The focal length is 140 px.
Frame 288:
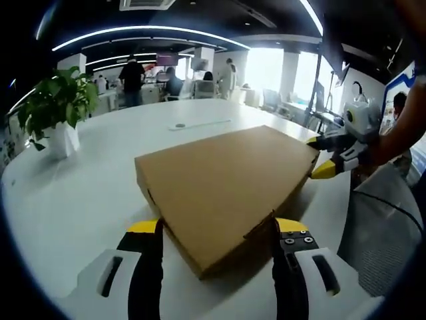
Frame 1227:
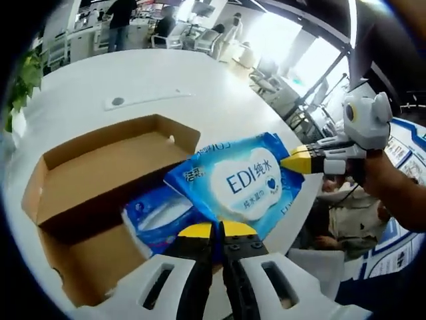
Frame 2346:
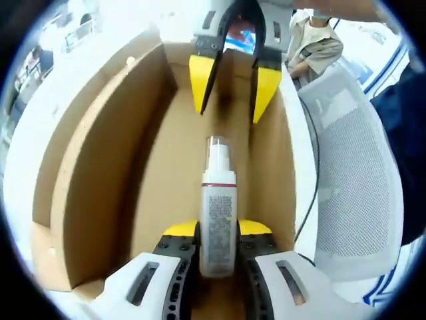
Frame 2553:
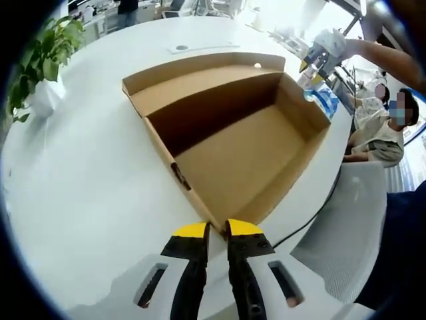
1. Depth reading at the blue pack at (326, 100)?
0.36 meters
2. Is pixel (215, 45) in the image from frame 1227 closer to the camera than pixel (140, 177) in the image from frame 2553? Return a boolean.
False
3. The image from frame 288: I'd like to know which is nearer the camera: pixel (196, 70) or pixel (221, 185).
Pixel (221, 185)
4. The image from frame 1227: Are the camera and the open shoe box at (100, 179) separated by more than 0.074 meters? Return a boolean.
True
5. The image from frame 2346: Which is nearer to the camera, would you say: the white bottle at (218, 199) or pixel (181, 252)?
Pixel (181, 252)
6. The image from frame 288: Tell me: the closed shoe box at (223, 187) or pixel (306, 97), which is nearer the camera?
The closed shoe box at (223, 187)
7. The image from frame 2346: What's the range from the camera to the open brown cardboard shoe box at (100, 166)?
0.09 meters
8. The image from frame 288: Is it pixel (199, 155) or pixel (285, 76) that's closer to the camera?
Pixel (199, 155)
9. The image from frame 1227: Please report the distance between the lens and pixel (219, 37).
2.40 meters
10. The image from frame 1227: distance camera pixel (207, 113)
0.43 meters
